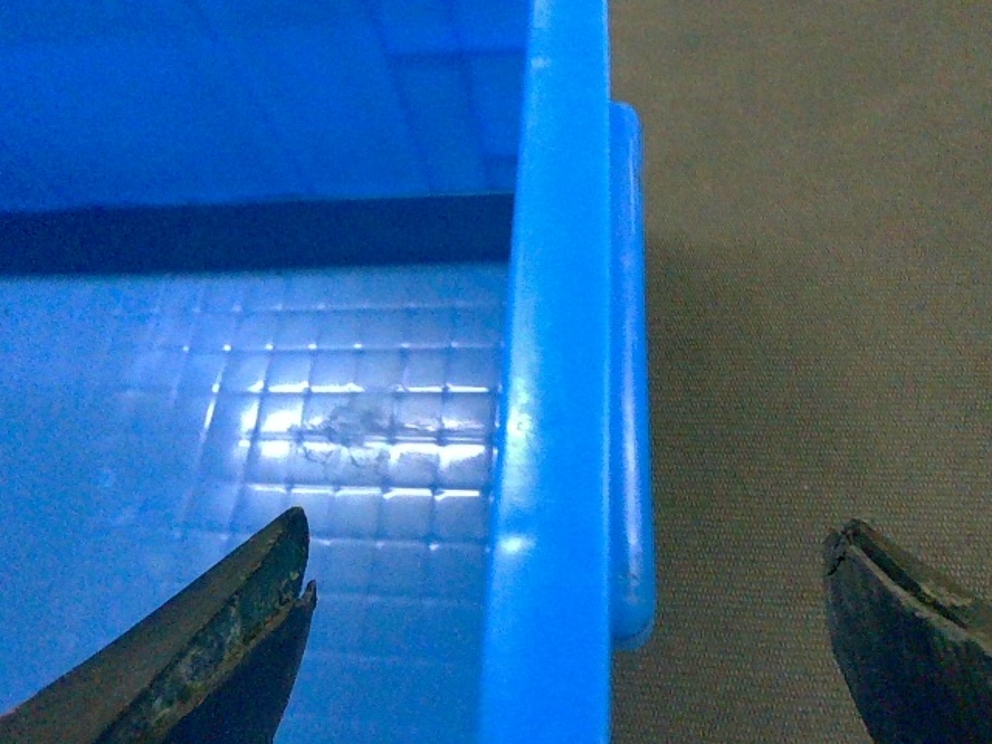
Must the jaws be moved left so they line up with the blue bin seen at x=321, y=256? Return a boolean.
True

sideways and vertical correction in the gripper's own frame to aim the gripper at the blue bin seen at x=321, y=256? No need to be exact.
10 centimetres to the left, 3 centimetres down

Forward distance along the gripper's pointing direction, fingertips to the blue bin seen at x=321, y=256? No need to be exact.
22 centimetres

